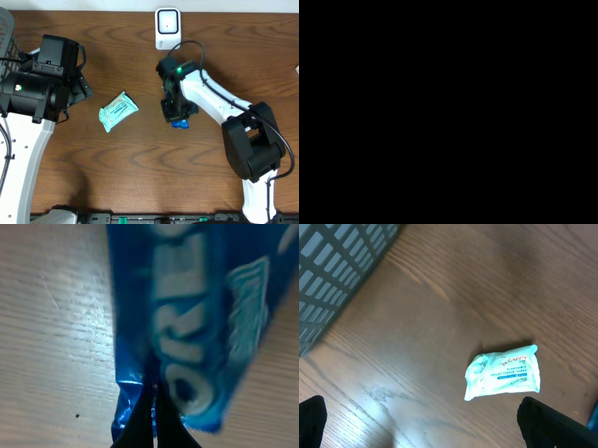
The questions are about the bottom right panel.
fingertips to the teal wipes packet at pixel <503, 372> along approach axis: 8.1 in
side offset the teal wipes packet at pixel <503, 372>: Right: 5.5 in
